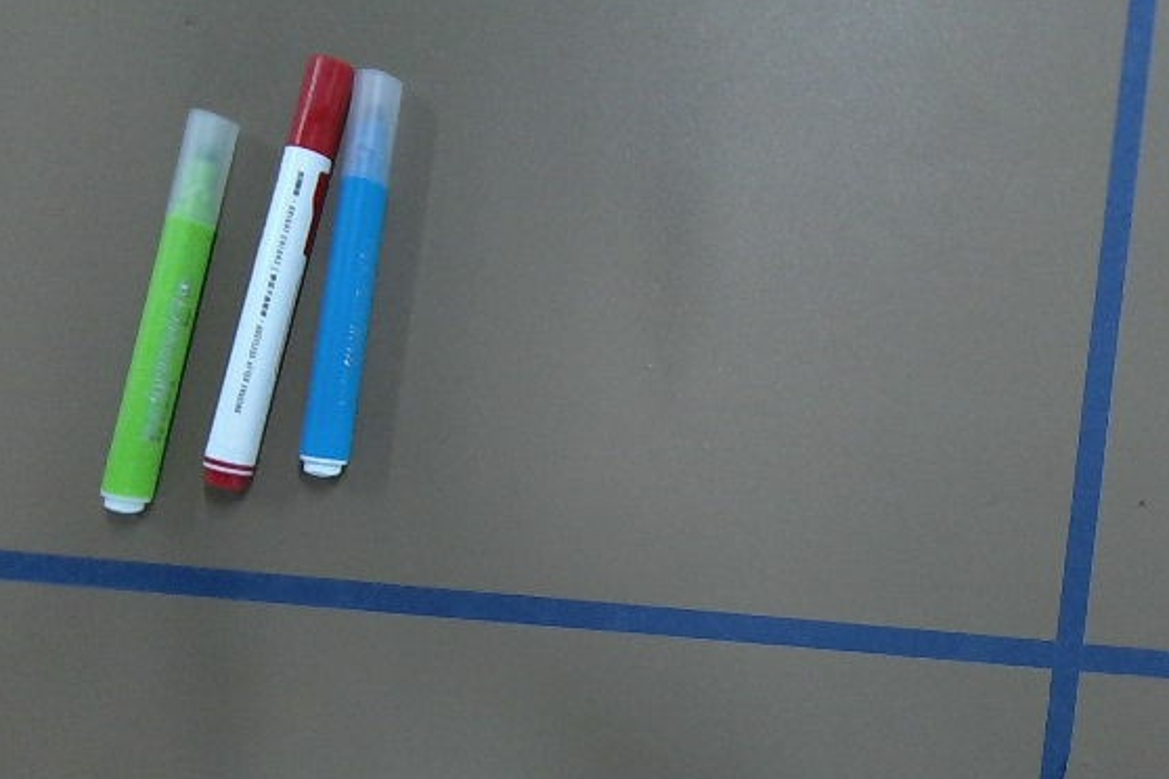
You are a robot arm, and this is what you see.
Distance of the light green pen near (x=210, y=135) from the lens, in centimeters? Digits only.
32.0
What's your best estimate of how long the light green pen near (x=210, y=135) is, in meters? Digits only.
0.135
